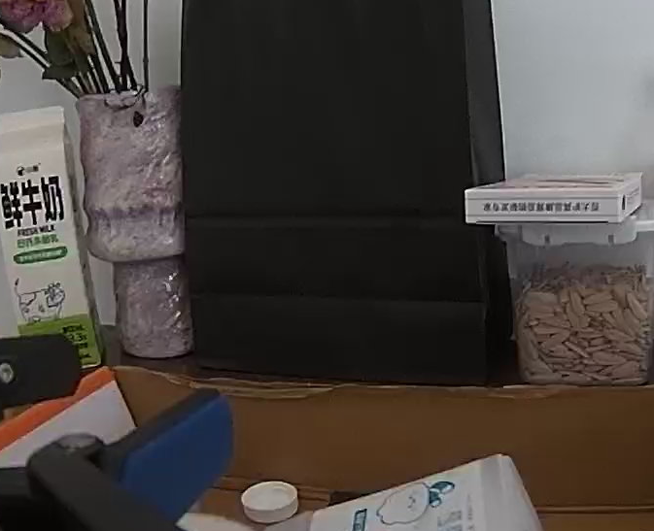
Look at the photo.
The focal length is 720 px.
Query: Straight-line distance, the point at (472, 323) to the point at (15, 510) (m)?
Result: Approximately 0.456 m.
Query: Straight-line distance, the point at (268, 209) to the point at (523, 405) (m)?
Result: Approximately 0.301 m.
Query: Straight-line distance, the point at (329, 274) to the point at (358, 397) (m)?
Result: Approximately 0.209 m.
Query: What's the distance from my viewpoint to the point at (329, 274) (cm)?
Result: The point at (329, 274) sits about 56.0 cm away.
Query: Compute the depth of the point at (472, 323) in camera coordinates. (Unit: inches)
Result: The point at (472, 323) sits about 20.3 in away.
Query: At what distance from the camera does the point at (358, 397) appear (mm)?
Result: I'd say 360 mm.
